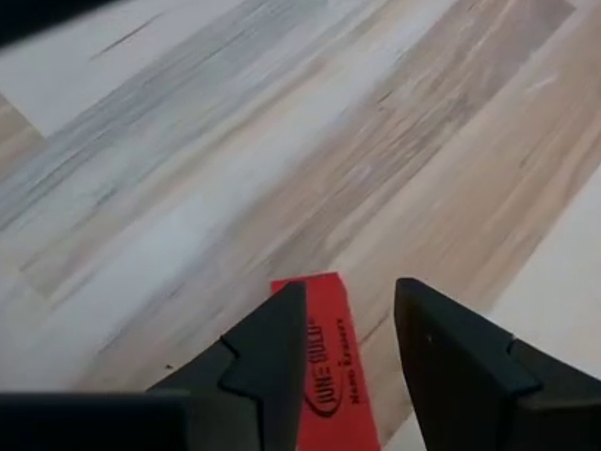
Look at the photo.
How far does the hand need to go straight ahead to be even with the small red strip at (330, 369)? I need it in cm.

0.7 centimetres along the approach axis.

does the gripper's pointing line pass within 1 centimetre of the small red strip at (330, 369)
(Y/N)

N.

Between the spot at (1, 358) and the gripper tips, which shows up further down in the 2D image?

The spot at (1, 358) is further down in the 2D image.

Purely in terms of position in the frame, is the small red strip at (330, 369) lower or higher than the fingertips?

The small red strip at (330, 369) is lower in the frame.

